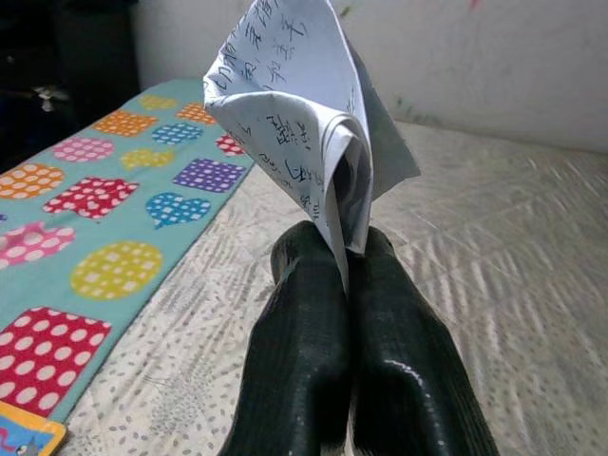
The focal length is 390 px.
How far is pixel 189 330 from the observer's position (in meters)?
0.529

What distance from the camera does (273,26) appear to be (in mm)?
128

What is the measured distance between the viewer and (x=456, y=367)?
6.2cm

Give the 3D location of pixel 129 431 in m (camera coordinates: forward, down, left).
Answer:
(0.415, 0.225, 0.191)

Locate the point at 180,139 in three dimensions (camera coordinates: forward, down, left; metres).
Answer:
(0.993, -0.223, 0.326)

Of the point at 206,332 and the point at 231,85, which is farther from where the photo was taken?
the point at 206,332

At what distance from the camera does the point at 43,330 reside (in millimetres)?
503

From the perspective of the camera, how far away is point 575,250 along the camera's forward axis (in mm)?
796

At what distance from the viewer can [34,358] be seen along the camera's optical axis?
1.544 ft

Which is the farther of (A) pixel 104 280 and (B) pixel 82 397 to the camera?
(A) pixel 104 280

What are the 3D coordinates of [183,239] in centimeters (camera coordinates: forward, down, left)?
(68.1, 2.6, 21.7)

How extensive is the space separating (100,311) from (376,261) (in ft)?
1.856

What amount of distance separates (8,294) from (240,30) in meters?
0.597

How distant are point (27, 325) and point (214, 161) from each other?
0.531 meters

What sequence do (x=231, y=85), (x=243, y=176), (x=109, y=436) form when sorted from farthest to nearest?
(x=243, y=176) > (x=109, y=436) > (x=231, y=85)

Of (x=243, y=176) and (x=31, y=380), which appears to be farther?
(x=243, y=176)

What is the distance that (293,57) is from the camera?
0.383 feet

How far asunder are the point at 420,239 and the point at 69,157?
0.790m

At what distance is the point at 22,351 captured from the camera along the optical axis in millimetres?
477

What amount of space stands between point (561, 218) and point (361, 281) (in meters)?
1.019

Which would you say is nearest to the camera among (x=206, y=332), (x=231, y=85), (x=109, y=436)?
(x=231, y=85)

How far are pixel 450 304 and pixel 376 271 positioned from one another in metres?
0.607

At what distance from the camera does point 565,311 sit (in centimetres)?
64.2
